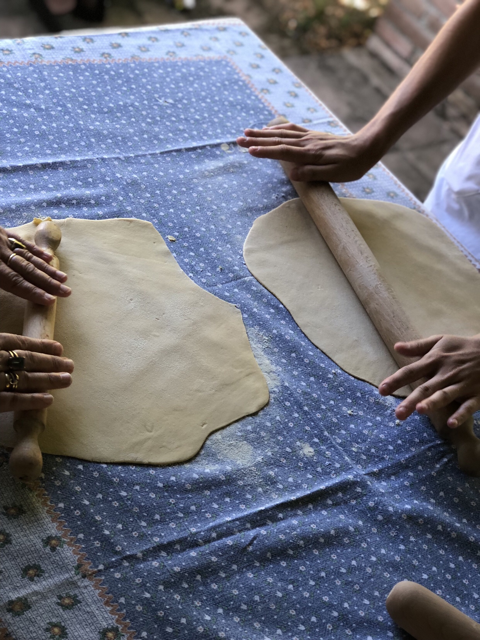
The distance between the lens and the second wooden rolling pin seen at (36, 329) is 1.29 metres.
